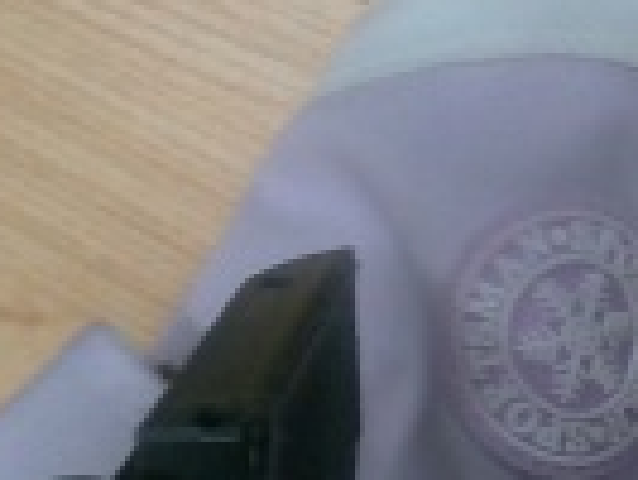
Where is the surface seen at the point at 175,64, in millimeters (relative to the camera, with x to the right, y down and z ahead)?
(-22, -28, 179)

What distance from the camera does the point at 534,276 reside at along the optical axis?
108mm

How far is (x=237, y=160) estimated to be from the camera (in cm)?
17.0

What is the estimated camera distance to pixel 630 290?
0.107 meters

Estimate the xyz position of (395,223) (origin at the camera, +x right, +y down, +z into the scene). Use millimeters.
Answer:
(9, -2, 116)

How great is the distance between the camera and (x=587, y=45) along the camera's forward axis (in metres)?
0.115

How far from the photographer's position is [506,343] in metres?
0.107

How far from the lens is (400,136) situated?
0.117 meters

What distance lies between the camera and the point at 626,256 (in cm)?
10.8

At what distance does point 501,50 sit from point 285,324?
0.158ft

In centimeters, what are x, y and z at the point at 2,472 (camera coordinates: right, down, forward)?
(-3.0, 2.3, 10.8)

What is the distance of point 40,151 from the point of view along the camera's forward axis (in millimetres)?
178

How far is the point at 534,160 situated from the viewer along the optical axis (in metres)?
0.112
